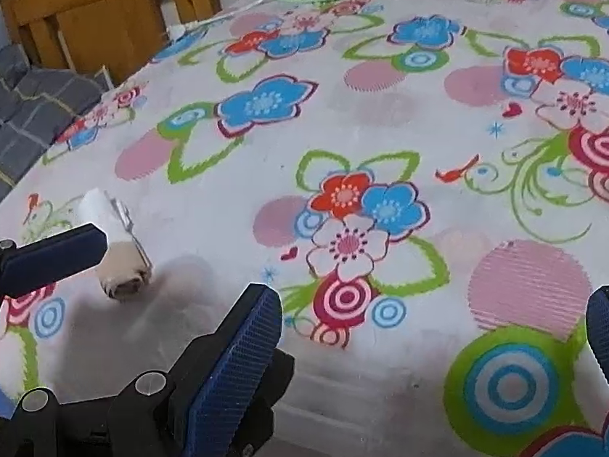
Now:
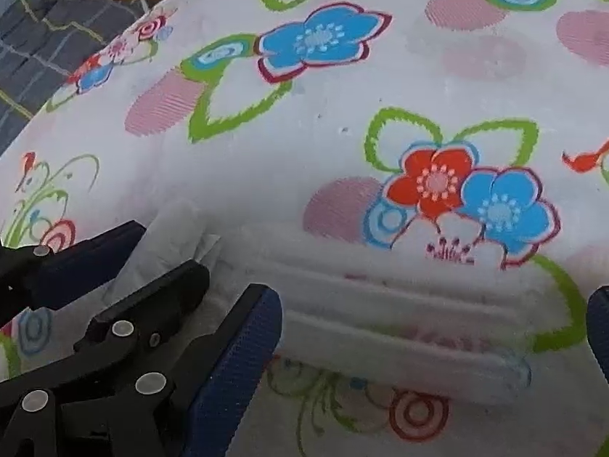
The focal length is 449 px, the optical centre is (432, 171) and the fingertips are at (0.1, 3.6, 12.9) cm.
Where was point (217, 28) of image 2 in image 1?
[183, 97]
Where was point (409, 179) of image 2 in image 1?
[326, 195]
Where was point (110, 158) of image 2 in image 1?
[104, 197]
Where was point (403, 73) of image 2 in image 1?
[325, 125]
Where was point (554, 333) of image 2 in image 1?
[421, 282]
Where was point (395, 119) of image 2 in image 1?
[317, 157]
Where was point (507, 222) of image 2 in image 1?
[392, 217]
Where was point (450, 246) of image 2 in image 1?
[351, 234]
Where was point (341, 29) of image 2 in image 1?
[280, 96]
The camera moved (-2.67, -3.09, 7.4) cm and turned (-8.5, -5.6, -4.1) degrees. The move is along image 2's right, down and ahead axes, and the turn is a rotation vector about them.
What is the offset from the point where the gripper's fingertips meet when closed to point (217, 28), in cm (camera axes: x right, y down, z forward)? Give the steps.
In image 1: (183, 97)
Lens distortion: too large to triangulate
Estimated depth ~ 29.1 cm
Right of the camera ~ -15.9 cm
Down from the camera ~ -10.5 cm
From the fingertips = (right, down, depth) - fingertips = (-15.9, -10.5, 29.1) - (0.1, 3.6, 12.9) = (-16.0, -14.1, 16.2) cm
Between the fingers? no
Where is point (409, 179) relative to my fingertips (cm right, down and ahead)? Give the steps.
In image 1: (326, 195)
Lens distortion: small
With the camera's turn undone = (326, 195) rotated by (8.5, 5.6, 4.1) degrees = (372, 122)
Shift in y = 122 - 179 = -57 px
Pixels from centre = 122 - 171 = -49 px
Depth = (focal length * move down - pixels from centre * move ahead) / shift = (449 * (-3.09) - (-49) * 7.4) / (-57) = (-1387.41 - (-362.6)) / (-57) = -1024.81 / (-57) = 18.0 cm
Right of the camera = (x - centre x) * depth / focal length = (409 - 432) * 18.0 / 449 = -0.9 cm
Down from the camera = (y - centre y) * depth / focal length = (179 - 171) * 18.0 / 449 = 0.3 cm
From the fingertips = (right, down, depth) - fingertips = (-0.9, 0.3, 18.0) - (0.1, 3.6, 12.9) = (-1.0, -3.3, 5.1) cm
Between the fingers? no
